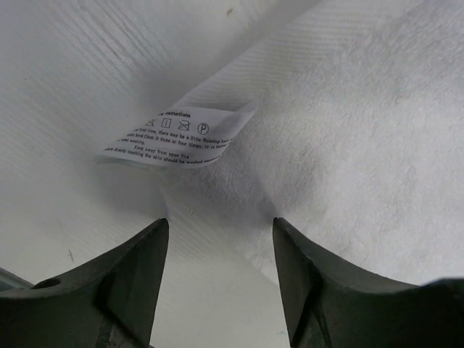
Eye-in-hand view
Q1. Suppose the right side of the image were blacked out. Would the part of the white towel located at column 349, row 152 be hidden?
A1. yes

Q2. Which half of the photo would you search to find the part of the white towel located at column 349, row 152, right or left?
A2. right

